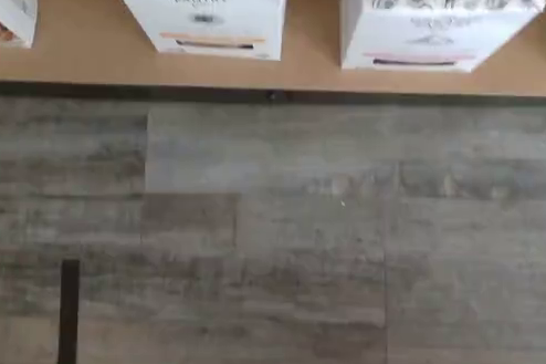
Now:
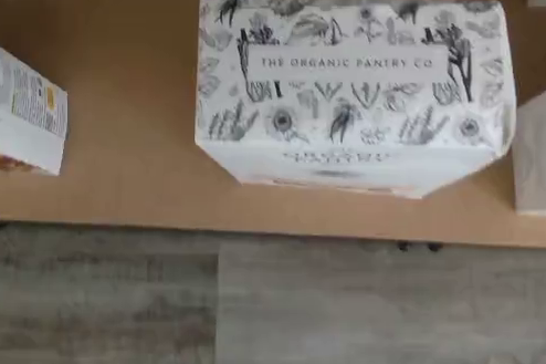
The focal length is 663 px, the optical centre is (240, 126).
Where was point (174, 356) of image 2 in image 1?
[115, 184]
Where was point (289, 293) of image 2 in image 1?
[197, 140]
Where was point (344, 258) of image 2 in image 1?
[236, 115]
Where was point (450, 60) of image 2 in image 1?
out of view
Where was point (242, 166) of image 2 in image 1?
[150, 19]
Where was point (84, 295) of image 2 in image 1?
[50, 144]
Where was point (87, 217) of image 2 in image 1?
[52, 77]
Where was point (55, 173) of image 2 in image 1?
[28, 45]
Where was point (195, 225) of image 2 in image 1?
[127, 81]
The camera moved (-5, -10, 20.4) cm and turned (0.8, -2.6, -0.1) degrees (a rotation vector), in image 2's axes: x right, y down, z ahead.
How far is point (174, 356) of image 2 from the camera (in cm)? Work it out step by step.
Same point in image 1: (115, 184)
Lens distortion: small
Corrected for the turn = (115, 184) rotated by (-0.8, 2.6, 0.1) degrees = (146, 193)
Disparity in y = 193 − 356 = -163 px
Pixels from centre = 193 − 126 = 67 px
Depth = (focal length × move down − pixels from centre × move ahead) / disparity = (663 × (-10) − 67 × 20.4) / (-163) = (-6630 − 1366.8) / (-163) = -7996.8 / (-163) = 49.1 cm
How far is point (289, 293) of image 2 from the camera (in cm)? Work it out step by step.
Same point in image 1: (197, 140)
Lens distortion: small
Corrected for the turn = (197, 140) rotated by (-0.8, 2.6, 0.1) degrees = (227, 149)
Disparity in y = 149 − 293 = -144 px
Pixels from centre = 149 − 126 = 23 px
Depth = (focal length × move down − pixels from centre × move ahead) / disparity = (663 × (-10) − 23 × 20.4) / (-144) = (-6630 − 469.2) / (-144) = -7099.2 / (-144) = 49.3 cm
